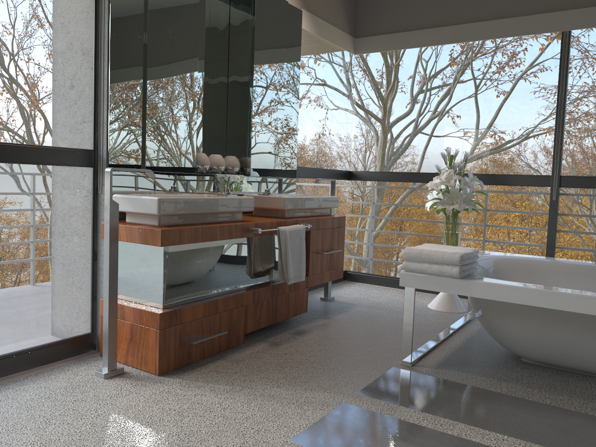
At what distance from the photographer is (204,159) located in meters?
3.34

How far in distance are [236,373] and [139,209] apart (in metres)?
0.94

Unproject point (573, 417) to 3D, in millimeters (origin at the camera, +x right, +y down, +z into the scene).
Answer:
(1172, 848, 2195)

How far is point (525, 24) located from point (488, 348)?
260cm

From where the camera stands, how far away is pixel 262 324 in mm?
3152

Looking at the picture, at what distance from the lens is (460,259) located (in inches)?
100

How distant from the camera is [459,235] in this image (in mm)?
4009

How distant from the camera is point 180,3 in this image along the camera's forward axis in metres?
3.01

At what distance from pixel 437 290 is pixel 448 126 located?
4328 millimetres

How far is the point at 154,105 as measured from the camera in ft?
9.53

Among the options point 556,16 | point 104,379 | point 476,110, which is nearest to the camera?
point 104,379

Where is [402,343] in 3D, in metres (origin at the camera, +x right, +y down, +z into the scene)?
(0.56, 0.67, 2.76)

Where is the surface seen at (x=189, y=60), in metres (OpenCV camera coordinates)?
(-0.65, -0.95, 3.10)

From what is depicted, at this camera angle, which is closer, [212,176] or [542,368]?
[542,368]

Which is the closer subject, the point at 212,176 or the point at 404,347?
the point at 404,347

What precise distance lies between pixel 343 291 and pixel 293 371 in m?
2.01

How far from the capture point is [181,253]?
2610mm

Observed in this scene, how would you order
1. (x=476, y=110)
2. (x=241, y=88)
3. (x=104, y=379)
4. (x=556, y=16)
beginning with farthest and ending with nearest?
(x=476, y=110) > (x=556, y=16) > (x=241, y=88) > (x=104, y=379)

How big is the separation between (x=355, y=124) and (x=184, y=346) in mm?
5556

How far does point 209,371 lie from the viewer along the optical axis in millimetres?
2560

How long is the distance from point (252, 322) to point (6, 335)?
431cm

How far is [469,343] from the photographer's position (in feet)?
10.5

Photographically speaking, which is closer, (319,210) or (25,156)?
(25,156)
